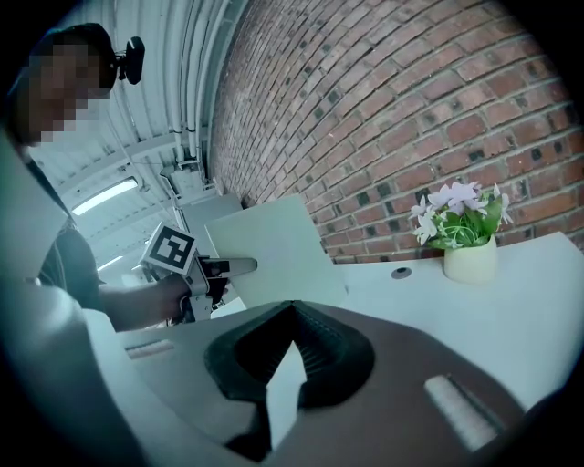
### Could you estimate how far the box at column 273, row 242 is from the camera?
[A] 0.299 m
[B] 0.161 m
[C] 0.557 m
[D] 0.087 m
A

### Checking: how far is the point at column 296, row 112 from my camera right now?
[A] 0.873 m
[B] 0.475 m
B

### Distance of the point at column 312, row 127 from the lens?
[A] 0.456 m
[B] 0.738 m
A

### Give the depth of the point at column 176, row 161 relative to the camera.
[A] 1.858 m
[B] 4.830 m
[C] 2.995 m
A

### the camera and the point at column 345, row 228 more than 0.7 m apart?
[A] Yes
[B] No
B

